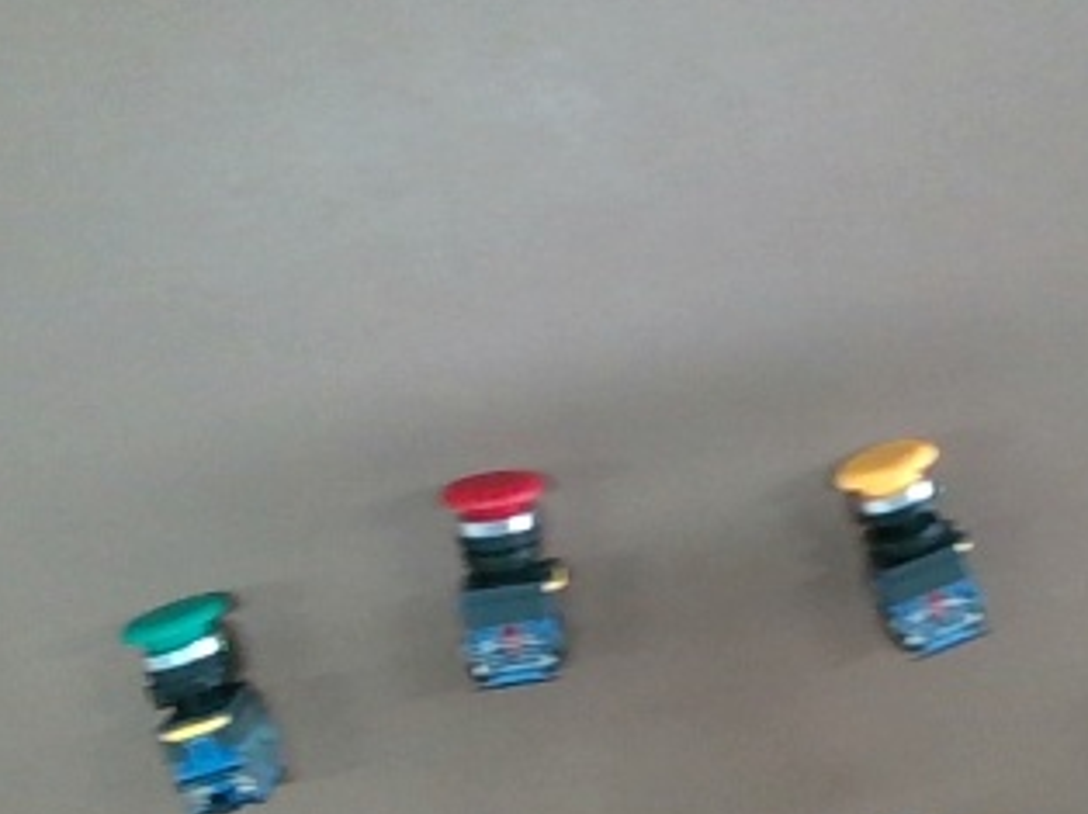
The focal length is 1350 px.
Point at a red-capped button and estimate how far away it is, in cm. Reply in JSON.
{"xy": [490, 497], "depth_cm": 49.8}
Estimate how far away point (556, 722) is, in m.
0.54
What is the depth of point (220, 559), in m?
0.52
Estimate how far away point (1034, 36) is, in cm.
52.1
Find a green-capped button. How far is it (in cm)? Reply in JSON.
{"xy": [174, 625], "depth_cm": 49.0}
